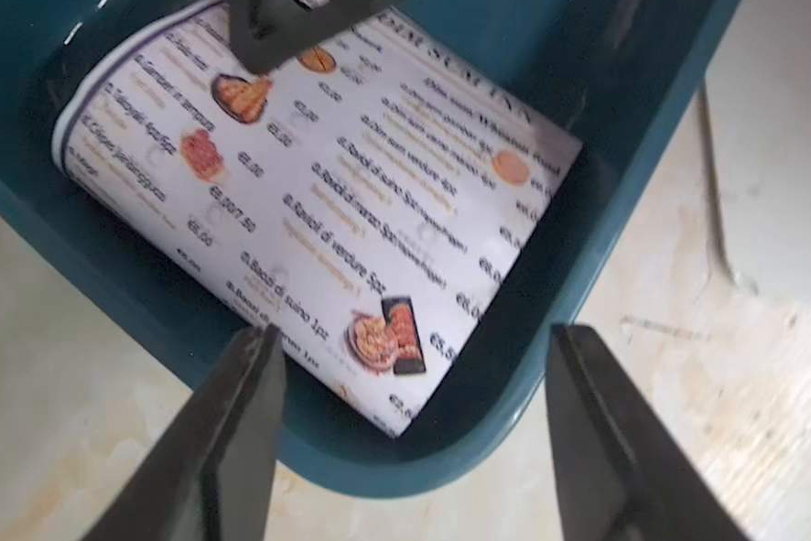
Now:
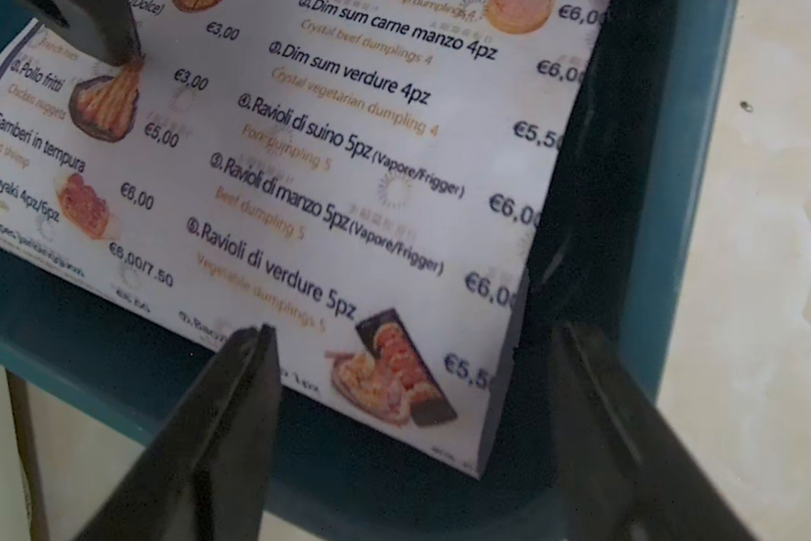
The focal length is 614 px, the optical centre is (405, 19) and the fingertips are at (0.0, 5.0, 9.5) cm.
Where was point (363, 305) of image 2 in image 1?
[391, 288]
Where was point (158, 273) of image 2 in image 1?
[244, 219]
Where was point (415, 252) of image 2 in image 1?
[431, 270]
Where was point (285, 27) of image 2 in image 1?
[372, 110]
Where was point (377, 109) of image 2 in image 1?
[425, 184]
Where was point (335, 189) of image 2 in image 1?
[390, 217]
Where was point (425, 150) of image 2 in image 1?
[448, 219]
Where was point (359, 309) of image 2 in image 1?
[387, 290]
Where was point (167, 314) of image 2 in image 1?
[229, 250]
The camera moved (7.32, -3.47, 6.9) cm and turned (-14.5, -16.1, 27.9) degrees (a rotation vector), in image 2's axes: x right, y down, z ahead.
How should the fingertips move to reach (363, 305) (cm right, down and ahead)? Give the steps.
Match in image 1: (391, 288)
Lens distortion: small
With the camera's turn undone = (391, 288) rotated by (14.5, 16.1, -27.9) degrees = (647, 68)
Disparity in x = 647 - 363 = 284 px
Pixels from centre = 647 - 405 = 242 px
Depth = (focal length × move right - pixels from centre × move ahead) / disparity = (614 × 7.32 - 242 × 6.9) / 284 = (4494.48 - 1669.8) / 284 = 2824.68 / 284 = 9.9 cm
Right of the camera ≈ -0.7 cm
Down from the camera ≈ 4.3 cm
From the fingertips = (right, down, depth) - fingertips = (-0.7, 4.3, 9.9) - (0.0, 5.0, 9.5) = (-0.7, -0.7, 0.4) cm
Would the fingertips close on that exact spot? maybe
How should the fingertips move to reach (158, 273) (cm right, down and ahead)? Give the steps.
Match in image 1: (244, 219)
Lens distortion: small
With the camera's turn undone = (244, 219) rotated by (14.5, 16.1, -27.9) degrees = (486, 68)
Disparity in x = 486 - 158 = 328 px
Pixels from centre = 486 - 405 = 81 px
Depth = (focal length × move right - pixels from centre × move ahead) / disparity = (614 × 7.32 - 81 × 6.9) / 328 = (4494.48 - 558.9) / 328 = 3935.58 / 328 = 12.0 cm
Right of the camera ≈ -4.8 cm
Down from the camera ≈ 4.7 cm
From the fingertips = (right, down, depth) - fingertips = (-4.8, 4.7, 12.0) - (0.0, 5.0, 9.5) = (-4.8, -0.3, 2.5) cm
Would the fingertips close on that exact spot? no
